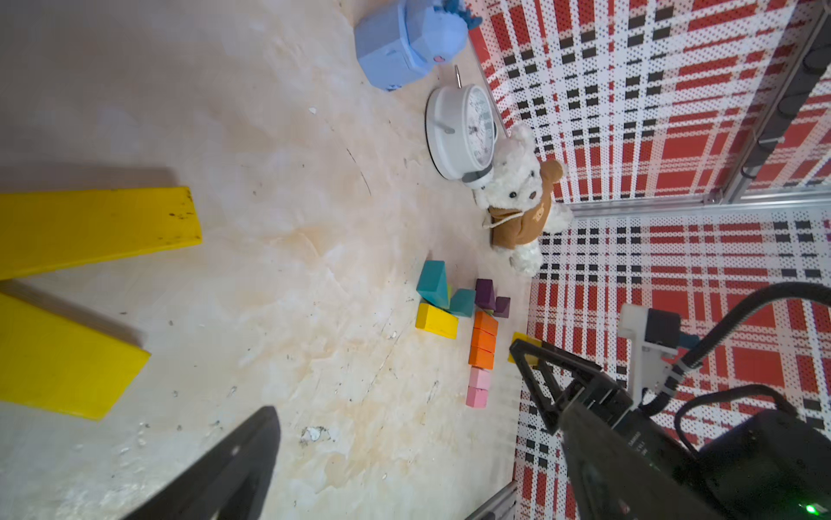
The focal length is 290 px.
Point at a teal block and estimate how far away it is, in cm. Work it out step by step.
Position in the image: (431, 287)
Edge pixels: (429, 261), (434, 305)
Span in pixels = √((434 - 429)² + (305 - 261)²) = 44 px
True span ≈ 5.3 cm
Distance from the camera = focal length · true span / span in pixels = 290 · 5.3 / 44 = 34.9 cm
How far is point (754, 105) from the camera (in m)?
0.523
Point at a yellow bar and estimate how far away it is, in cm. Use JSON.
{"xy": [157, 215], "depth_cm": 14.6}
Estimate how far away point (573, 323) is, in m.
0.830
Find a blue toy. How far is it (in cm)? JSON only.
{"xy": [413, 35], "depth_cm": 24.6}
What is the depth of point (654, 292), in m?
0.760
